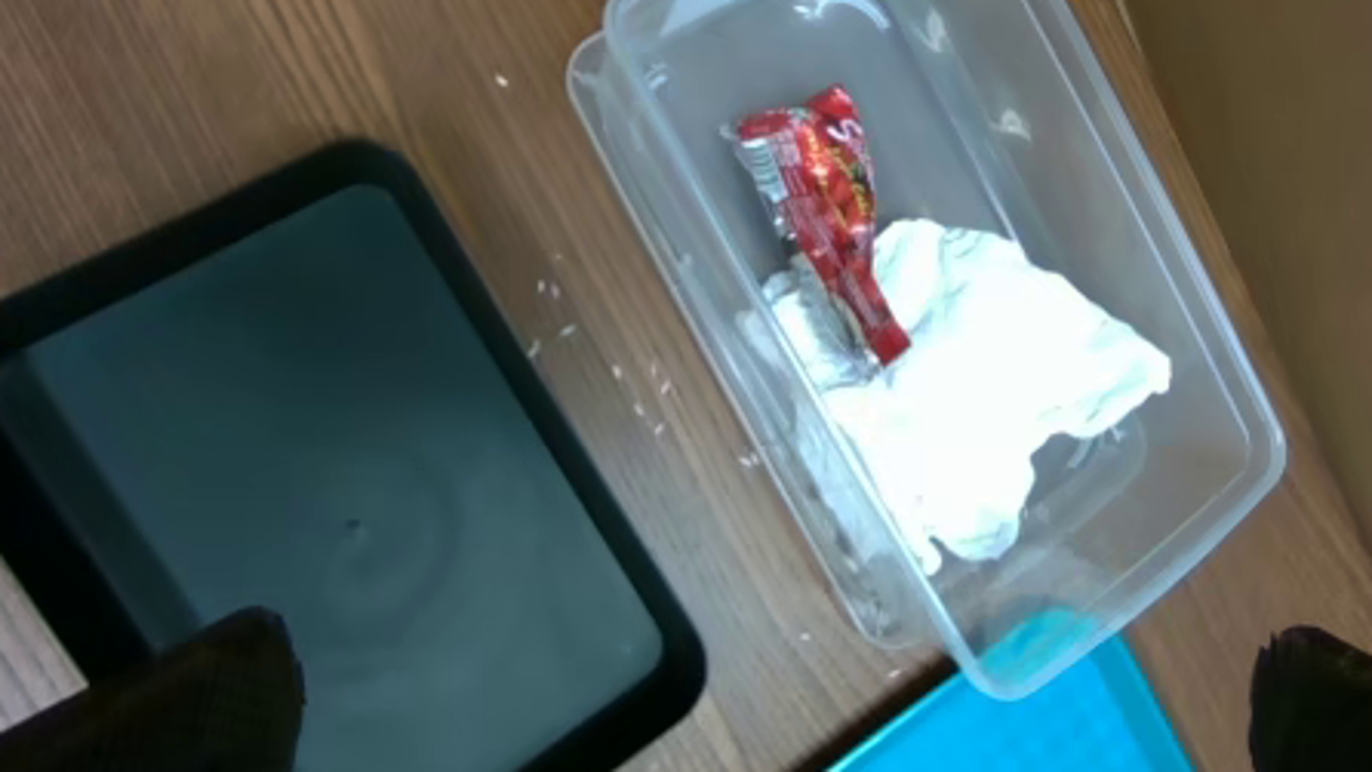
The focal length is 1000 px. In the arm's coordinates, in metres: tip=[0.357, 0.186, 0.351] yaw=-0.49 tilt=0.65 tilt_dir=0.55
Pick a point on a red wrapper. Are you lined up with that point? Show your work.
Red wrapper: at (801, 143)
Spot straight below the gripper: (480, 464)
Error right in the image ≈ 0.138 m
Error up in the image ≈ 0.149 m
Image right, in the arm's axes = (cos(yaw), sin(yaw)) = (cos(-0.49), sin(-0.49)) = (0.882, -0.471)
Image up, in the arm's axes = (-sin(yaw), cos(yaw)) = (0.471, 0.882)
Move = error right · image right + error up · image up = 0.138 · (0.882, -0.471) + 0.149 · (0.471, 0.882) = (0.192, 0.066) m
New position = tip + move = (0.357, 0.186) + (0.192, 0.066) = (0.549, 0.252) m
Length of the move = √(0.192² + 0.066²) = 0.203 m
Lined up (within 0.02 m)? 0.203 ≥ 0.02, so no
